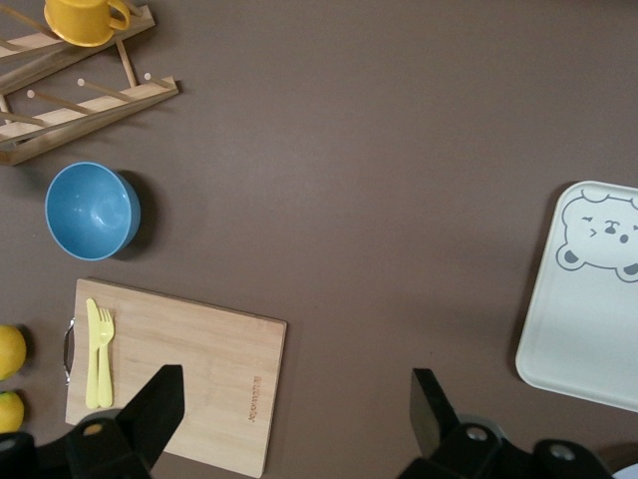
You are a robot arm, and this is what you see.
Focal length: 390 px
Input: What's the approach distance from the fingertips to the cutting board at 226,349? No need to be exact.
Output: Looks like 38 cm.
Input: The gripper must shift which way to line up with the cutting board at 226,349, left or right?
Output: left
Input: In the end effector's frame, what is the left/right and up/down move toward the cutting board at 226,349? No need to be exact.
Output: The gripper should go 13 cm left and 12 cm down.
